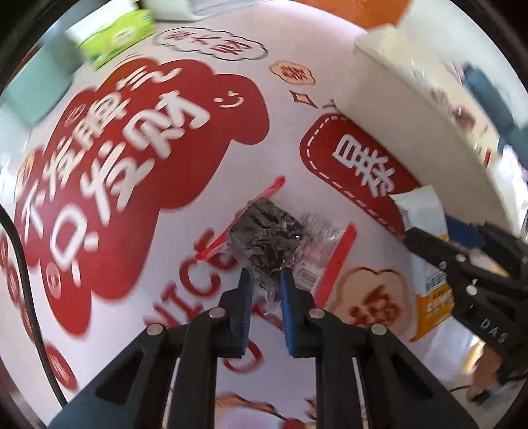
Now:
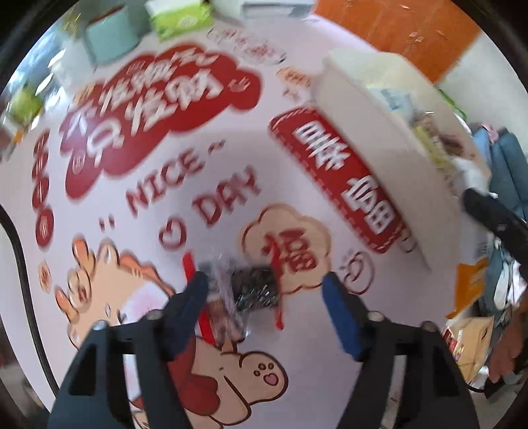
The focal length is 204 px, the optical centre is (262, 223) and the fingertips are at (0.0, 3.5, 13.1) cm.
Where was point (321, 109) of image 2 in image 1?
[344, 113]
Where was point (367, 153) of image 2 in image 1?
[411, 159]
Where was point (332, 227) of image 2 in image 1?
[405, 269]
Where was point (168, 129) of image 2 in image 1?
[157, 204]
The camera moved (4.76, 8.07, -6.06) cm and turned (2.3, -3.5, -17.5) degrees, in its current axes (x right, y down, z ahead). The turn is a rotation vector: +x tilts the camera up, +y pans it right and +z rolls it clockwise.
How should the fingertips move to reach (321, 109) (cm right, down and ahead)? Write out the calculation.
Same point in image 1: (344, 113)
Lens distortion: too large to triangulate
Estimated depth ≈ 22.8 cm
Right of the camera ≈ 7.7 cm
Down from the camera ≈ -15.0 cm
Offset = (right, down, depth) - fingertips = (7.7, -15.0, 22.8) - (0.0, 3.5, 13.1) = (7.7, -18.5, 9.7) cm
Is that point where the fingertips would close? no
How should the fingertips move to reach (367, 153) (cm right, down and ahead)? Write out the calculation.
Same point in image 1: (411, 159)
Lens distortion: too large to triangulate
Estimated depth ≈ 21.0 cm
Right of the camera ≈ 12.5 cm
Down from the camera ≈ -8.4 cm
Offset = (right, down, depth) - fingertips = (12.5, -8.4, 21.0) - (0.0, 3.5, 13.1) = (12.5, -11.9, 7.9) cm
Is that point where the fingertips would close? no
